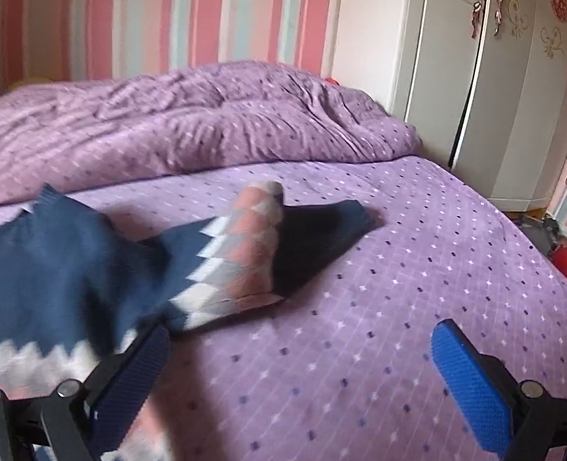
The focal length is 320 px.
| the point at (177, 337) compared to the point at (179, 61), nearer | the point at (177, 337) |
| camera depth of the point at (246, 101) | 31.4 inches |
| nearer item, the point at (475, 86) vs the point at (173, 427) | the point at (173, 427) |
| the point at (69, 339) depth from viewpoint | 11.3 inches |
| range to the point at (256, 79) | 32.9 inches |
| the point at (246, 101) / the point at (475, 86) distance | 37.0 inches |
